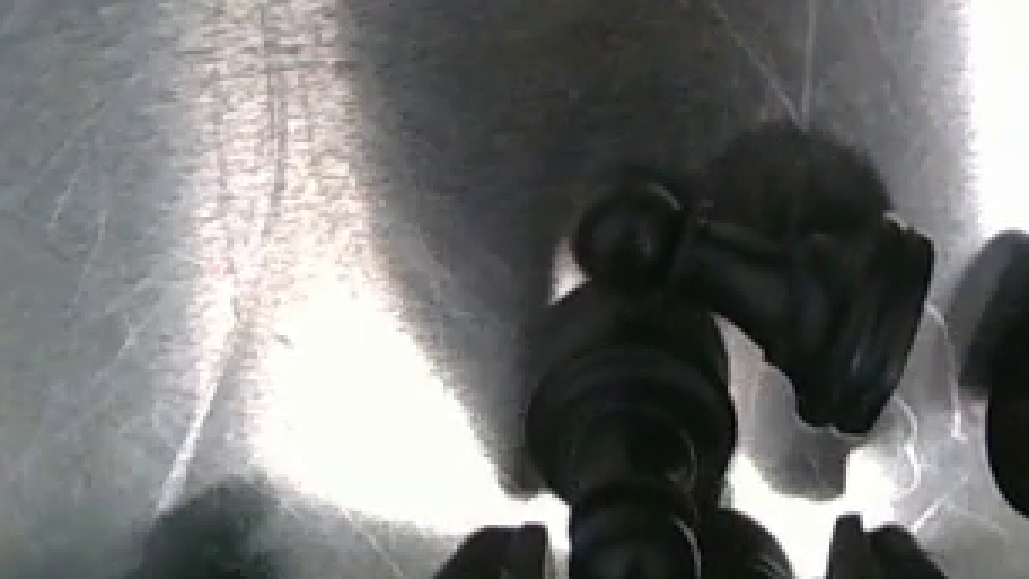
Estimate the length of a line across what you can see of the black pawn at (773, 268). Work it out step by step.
True size ~ 2.3 cm
Edges: (643, 180), (904, 356)
Apparent size = sqrt((904 - 643)**2 + (356 - 180)**2) = 315 px
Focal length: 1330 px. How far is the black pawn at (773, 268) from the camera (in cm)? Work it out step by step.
Depth = focal length * true size / apparent size = 1330 * 2.3 / 315 = 9.7 cm
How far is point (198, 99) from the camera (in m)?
0.095
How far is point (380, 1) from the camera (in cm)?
9.4
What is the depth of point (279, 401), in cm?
10.3
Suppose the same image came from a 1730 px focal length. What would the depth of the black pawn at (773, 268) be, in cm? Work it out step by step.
Depth = focal length * true size / apparent size = 1730 * 2.3 / 315 = 12.6 cm
